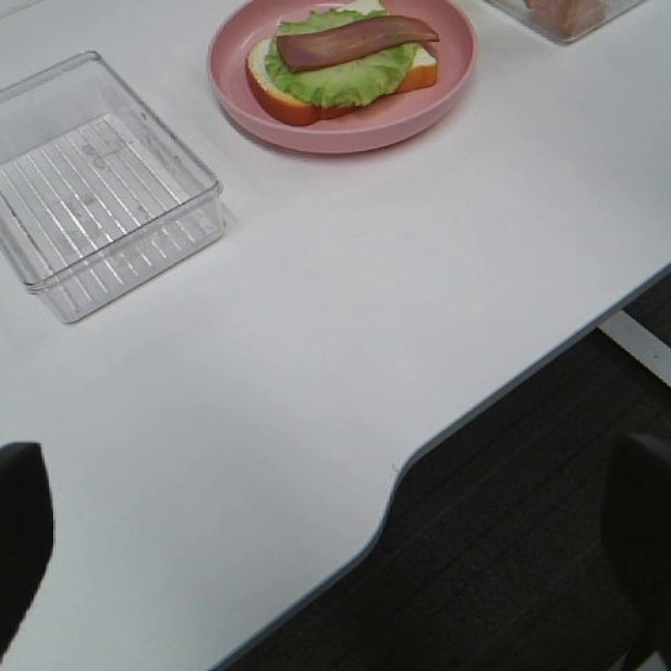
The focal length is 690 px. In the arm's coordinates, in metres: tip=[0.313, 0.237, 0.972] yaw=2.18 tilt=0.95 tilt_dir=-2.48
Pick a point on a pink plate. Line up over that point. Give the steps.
Pink plate: pixel (396, 118)
Spot straight below the gripper: (356, 660)
Gap right in the image ≈ 0.039 m
Gap up in the image ≈ 0.368 m
Image right, in the arm's axes = (cos(yaw), sin(yaw)) = (cos(2.18), sin(2.18)) = (-0.572, 0.820)
Image up, in the arm's axes = (-sin(yaw), cos(yaw)) = (-0.820, -0.572)
Move = gap right × image right + gap up × image up = 0.039 × (-0.572, 0.820) + 0.368 × (-0.820, -0.572) = (-0.324, -0.179) m
Goal = tip + move = (0.313, 0.237) + (-0.324, -0.179) = (-0.011, 0.058) m
Distance to move = √((-0.324)² + (-0.179)²) = 0.370 m
Lined up before the move (within 0.02 m)? 0.370 ≥ 0.02, so no
